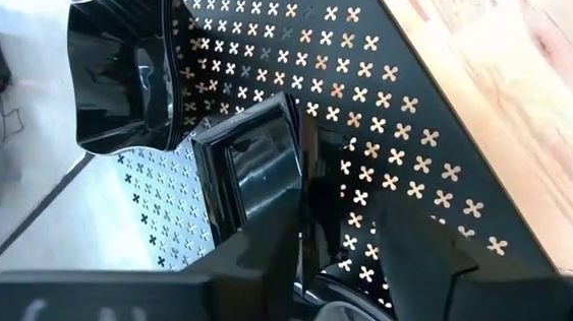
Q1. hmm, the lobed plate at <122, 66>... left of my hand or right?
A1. Left

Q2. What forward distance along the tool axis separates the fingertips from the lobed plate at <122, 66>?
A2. About 0.115 m

